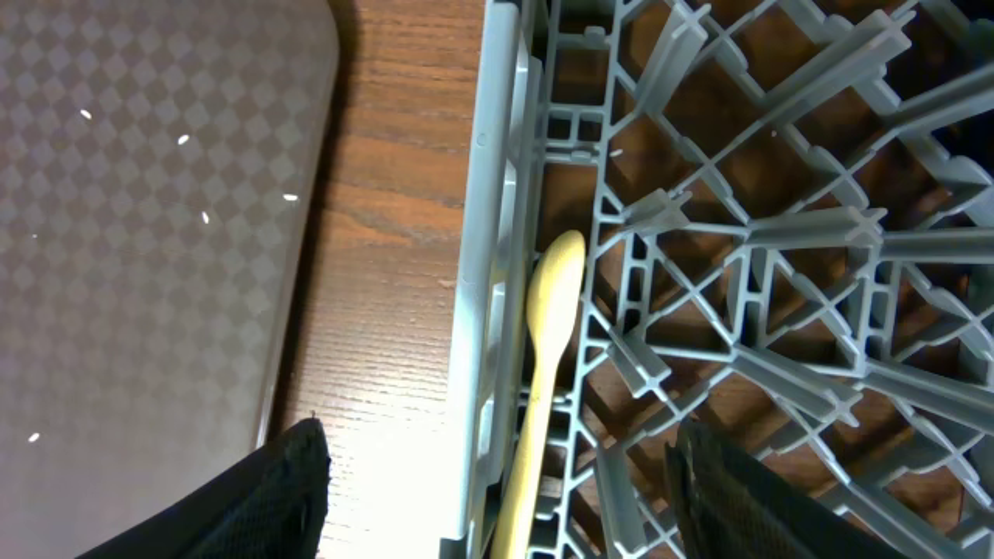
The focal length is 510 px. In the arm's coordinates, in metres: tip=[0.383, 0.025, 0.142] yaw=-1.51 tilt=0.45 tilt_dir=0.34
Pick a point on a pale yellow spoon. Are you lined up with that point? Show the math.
Pale yellow spoon: at (556, 278)
Spot straight below the gripper: (530, 359)
Gap right in the picture ~ 0.010 m
Gap up in the picture ~ 0.034 m
Picture right, in the arm's axes = (cos(yaw), sin(yaw)) = (cos(-1.51), sin(-1.51)) = (0.061, -0.998)
Picture up, in the arm's axes = (-sin(yaw), cos(yaw)) = (0.998, 0.061)
Move = gap right * picture right + gap up * picture up = 0.010 * (0.061, -0.998) + 0.034 * (0.998, 0.061) = (0.035, -0.008) m
Goal = tip + move = (0.383, 0.025) + (0.035, -0.008) = (0.418, 0.017) m
Distance to move = sqrt(0.035**2 + (-0.008)**2) = 0.036 m
Lined up (within 0.02 m)? 0.036 >= 0.02, so no
